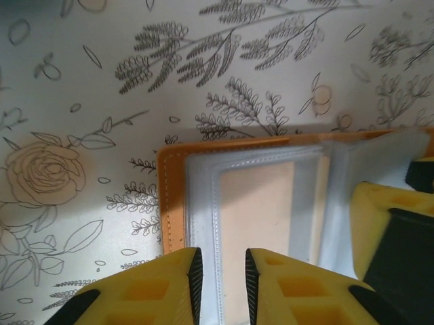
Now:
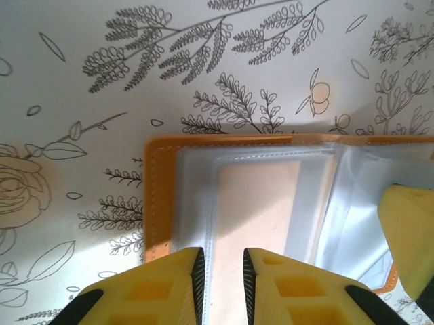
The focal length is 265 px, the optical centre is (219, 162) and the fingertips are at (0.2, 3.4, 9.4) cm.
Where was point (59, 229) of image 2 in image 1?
[91, 208]
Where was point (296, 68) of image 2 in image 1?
[299, 72]
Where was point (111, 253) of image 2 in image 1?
[133, 233]
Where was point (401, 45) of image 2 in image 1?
[401, 50]
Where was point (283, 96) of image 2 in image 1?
[287, 97]
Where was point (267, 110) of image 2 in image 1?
[272, 109]
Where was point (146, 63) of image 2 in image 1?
[166, 68]
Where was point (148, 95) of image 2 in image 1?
[166, 97]
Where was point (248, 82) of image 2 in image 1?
[254, 85]
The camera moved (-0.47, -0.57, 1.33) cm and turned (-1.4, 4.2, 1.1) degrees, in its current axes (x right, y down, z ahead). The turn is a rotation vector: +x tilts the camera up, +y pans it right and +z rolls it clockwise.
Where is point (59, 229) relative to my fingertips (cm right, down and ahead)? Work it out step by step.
Same point in image 1: (91, 208)
Lens distortion: small
Without the rotation = (91, 208) rotated by (1.4, -4.2, -1.1) degrees = (68, 206)
Disparity in y = 206 - 229 = -23 px
Pixels from centre = 206 - 162 = 44 px
Depth = (focal length · move down - pixels from centre · move ahead) / disparity = (265 · (-0.57) - 44 · 1.33) / (-23) = (-151.05 - 58.52) / (-23) = -209.57 / (-23) = 9.1 cm
Right of the camera = (x - centre x) · depth / focal length = (59 - 219) · 9.1 / 265 = -5.5 cm
Down from the camera = (y - centre y) · depth / focal length = (229 - 162) · 9.1 / 265 = 2.3 cm
Offset = (right, down, depth) - fingertips = (-5.5, 2.3, 9.1) - (0.2, 3.4, 9.4) = (-5.7, -1.1, -0.3) cm
If I closed now, would that point be between the fingertips? no
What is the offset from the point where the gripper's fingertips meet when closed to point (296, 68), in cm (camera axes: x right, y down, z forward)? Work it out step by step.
Same point in image 1: (299, 72)
Lens distortion: small
Without the rotation = (299, 72) rotated by (1.4, -4.2, -1.1) degrees = (277, 65)
Disparity in x = 277 - 296 = -19 px
Pixels from centre = 277 - 219 = 58 px
Depth = (focal length · move right - pixels from centre · move ahead) / disparity = (265 · (-0.47) - 58 · 1.33) / (-19) = (-124.55 - 77.14) / (-19) = -201.69 / (-19) = 10.6 cm
Right of the camera = (x - centre x) · depth / focal length = (296 - 219) · 10.6 / 265 = 3.1 cm
Down from the camera = (y - centre y) · depth / focal length = (68 - 162) · 10.6 / 265 = -3.8 cm
Offset = (right, down, depth) - fingertips = (3.1, -3.8, 10.6) - (0.2, 3.4, 9.4) = (2.9, -7.2, 1.2) cm
If I closed now, would that point be between the fingertips? no
